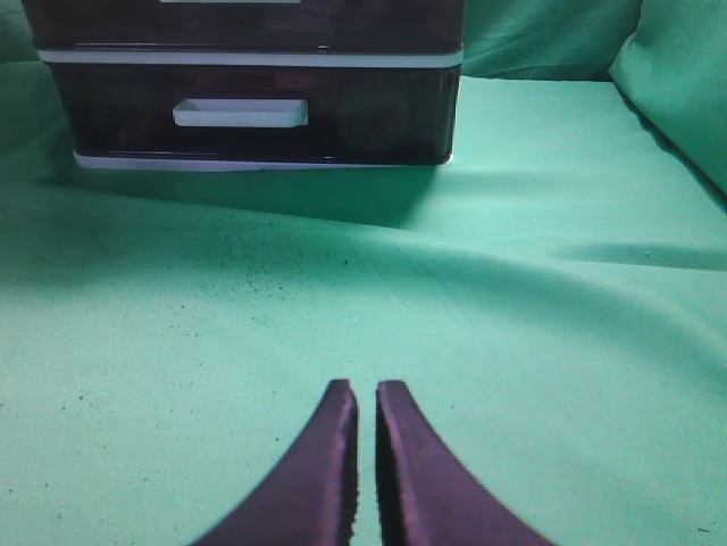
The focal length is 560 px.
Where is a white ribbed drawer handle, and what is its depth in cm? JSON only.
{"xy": [193, 113], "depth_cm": 39.4}
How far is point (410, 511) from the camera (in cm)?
7.1
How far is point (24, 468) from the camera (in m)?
0.234
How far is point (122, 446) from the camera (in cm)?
24.1
